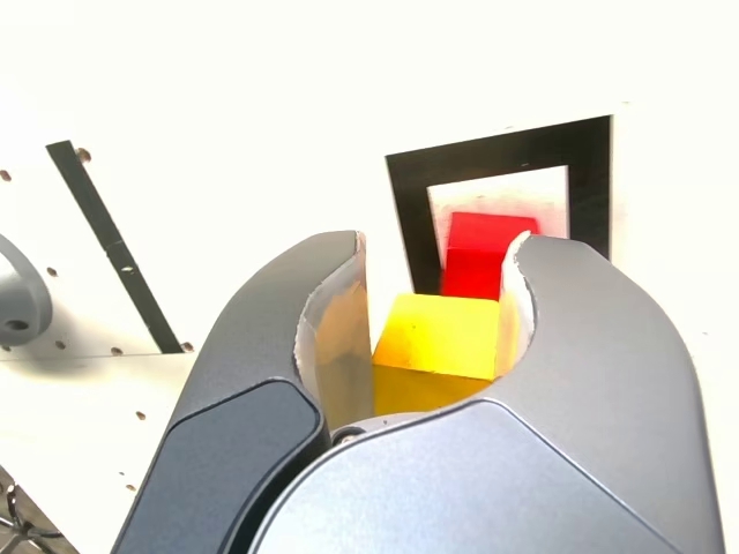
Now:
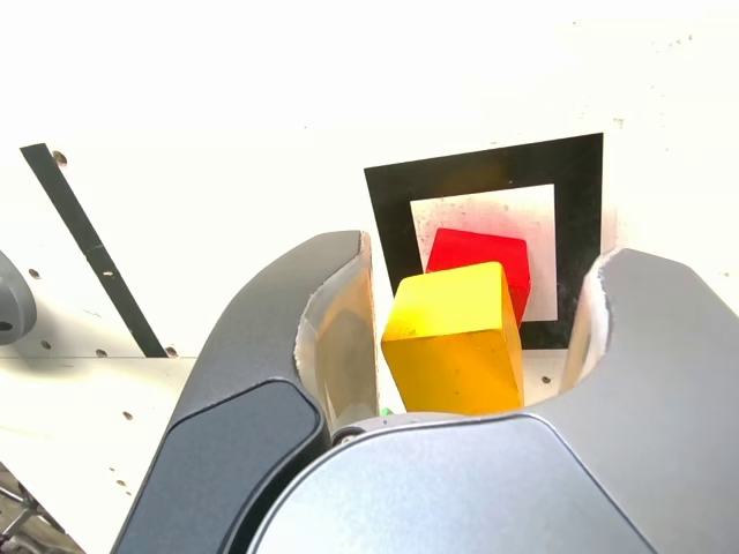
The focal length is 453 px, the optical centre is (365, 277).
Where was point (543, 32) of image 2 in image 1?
[555, 22]
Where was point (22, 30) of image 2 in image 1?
[54, 31]
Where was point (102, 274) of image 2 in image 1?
[121, 269]
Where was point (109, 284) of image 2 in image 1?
[128, 280]
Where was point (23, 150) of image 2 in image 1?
[49, 148]
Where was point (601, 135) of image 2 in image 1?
[609, 117]
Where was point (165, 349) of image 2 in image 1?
[182, 344]
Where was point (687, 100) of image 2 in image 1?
[690, 82]
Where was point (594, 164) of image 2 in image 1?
[603, 146]
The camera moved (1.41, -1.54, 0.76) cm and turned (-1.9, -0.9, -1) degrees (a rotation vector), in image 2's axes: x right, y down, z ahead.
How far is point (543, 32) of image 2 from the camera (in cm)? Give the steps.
Match in image 1: (555, 22)
Lens distortion: small
With the camera's turn undone = (555, 22) rotated by (1.9, 0.9, 1) degrees = (572, 4)
Disparity in x = 572 − 543 = 29 px
Pixels from centre = 572 − 365 = 207 px
Depth = (focal length × move right − pixels from centre × move ahead) ÷ disparity = (453 × 1.41 − 207 × 0.76) ÷ 29 = (638.73 − 157.32) ÷ 29 = 481.41 ÷ 29 = 16.6 cm
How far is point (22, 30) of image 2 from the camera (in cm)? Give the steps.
Match in image 1: (54, 31)
Lens distortion: small
With the camera's turn undone = (54, 31) rotated by (1.9, 0.9, 1) degrees = (63, 9)
Disparity in x = 63 − 22 = 41 px
Pixels from centre = 63 − 365 = -302 px
Depth = (focal length × move right − pixels from centre × move ahead) ÷ disparity = (453 × 1.41 − (-302) × 0.76) ÷ 41 = (638.73 − (-229.52)) ÷ 41 = 868.25 ÷ 41 = 21.2 cm
